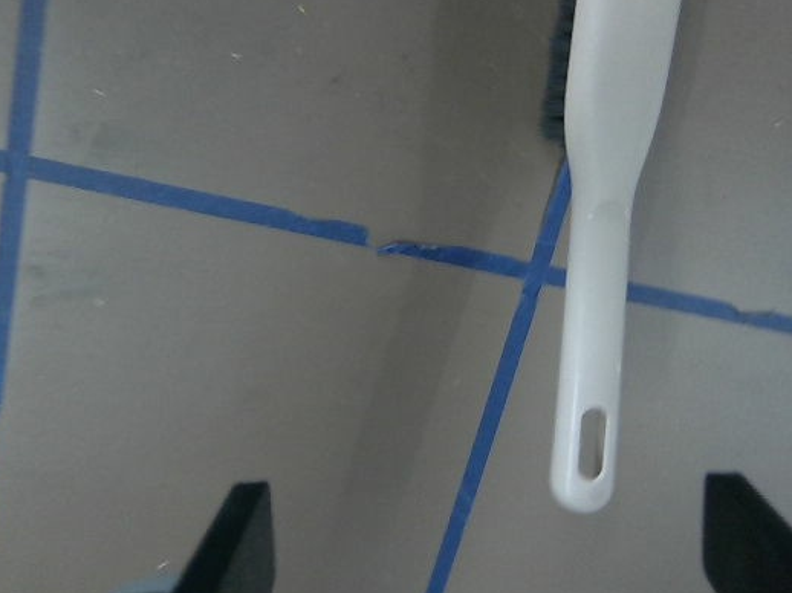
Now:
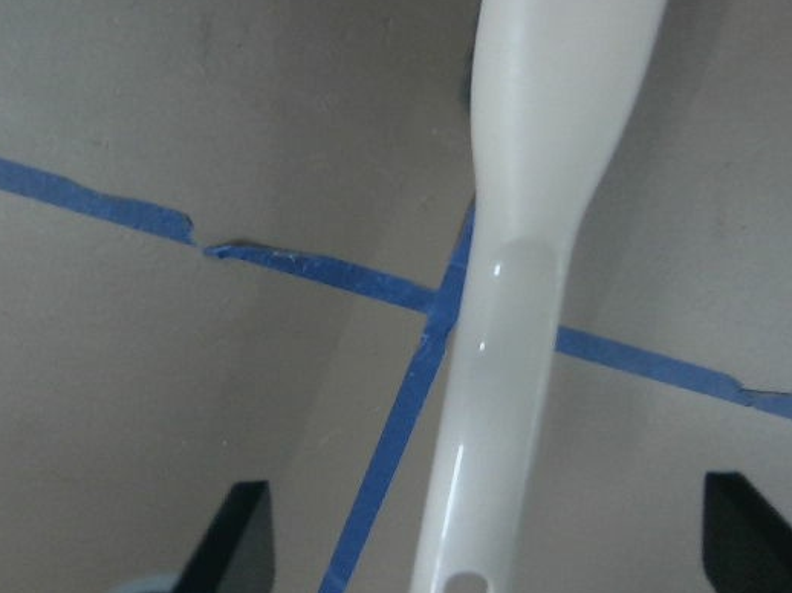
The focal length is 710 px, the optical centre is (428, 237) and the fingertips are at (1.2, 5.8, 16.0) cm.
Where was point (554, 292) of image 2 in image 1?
[625, 235]
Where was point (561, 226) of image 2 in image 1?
[626, 192]
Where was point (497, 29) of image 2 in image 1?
[580, 76]
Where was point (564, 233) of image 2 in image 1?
[628, 197]
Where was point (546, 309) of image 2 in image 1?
[623, 244]
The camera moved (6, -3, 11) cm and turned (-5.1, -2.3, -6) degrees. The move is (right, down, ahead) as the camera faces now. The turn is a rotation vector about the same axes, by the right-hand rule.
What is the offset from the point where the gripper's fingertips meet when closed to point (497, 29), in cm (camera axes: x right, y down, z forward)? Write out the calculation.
Same point in image 1: (580, 76)
Lens distortion: small
With the camera's turn undone = (580, 76) rotated by (5.1, 2.3, 6) degrees = (634, 25)
Parallax in x = 634 - 497 = 137 px
Pixels from centre = 634 - 428 = 206 px
Depth = (focal length · move right - pixels from centre · move ahead) / parallax = (710 · 6 - 206 · 11) / 137 = (4260 - 2266) / 137 = 1994 / 137 = 14.6 cm
Right of the camera = (x - centre x) · depth / focal length = (497 - 428) · 14.6 / 710 = 1.4 cm
Down from the camera = (y - centre y) · depth / focal length = (29 - 237) · 14.6 / 710 = -4.3 cm
Offset = (right, down, depth) - fingertips = (1.4, -4.3, 14.6) - (1.2, 5.8, 16.0) = (0.2, -10.1, -1.4) cm
Is that point where the fingertips would close? no
